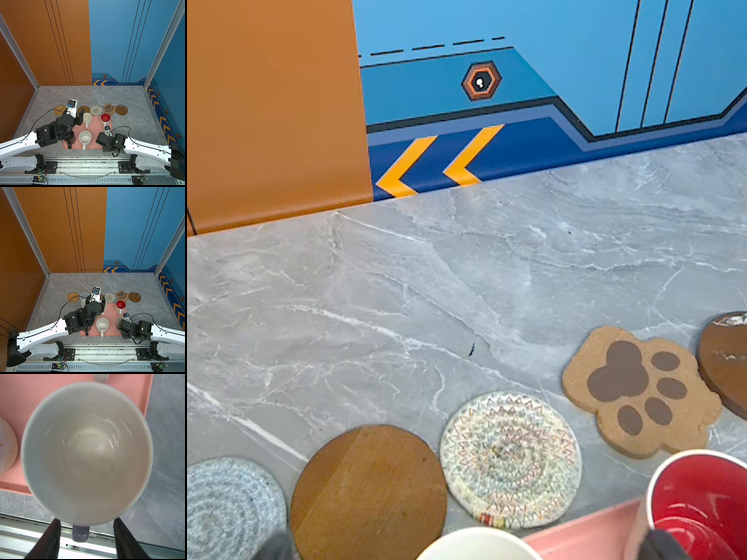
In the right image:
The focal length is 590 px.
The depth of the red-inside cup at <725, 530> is 39 centimetres.
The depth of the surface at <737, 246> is 63 centimetres.
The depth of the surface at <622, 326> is 55 centimetres.
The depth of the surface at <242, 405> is 49 centimetres.
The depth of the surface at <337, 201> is 69 centimetres.
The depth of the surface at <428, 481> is 43 centimetres.
